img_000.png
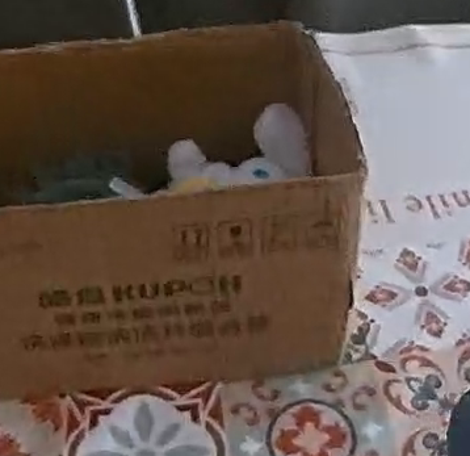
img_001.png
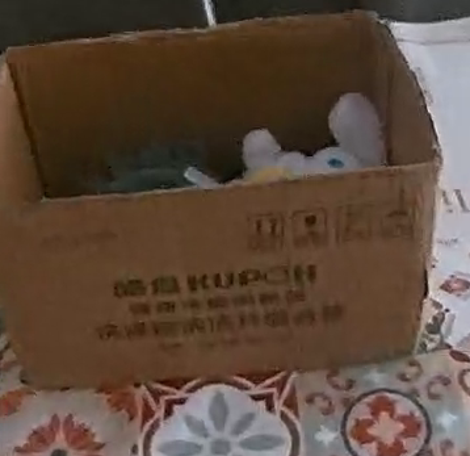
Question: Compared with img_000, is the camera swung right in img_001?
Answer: no

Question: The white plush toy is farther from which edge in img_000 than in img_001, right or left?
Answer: right

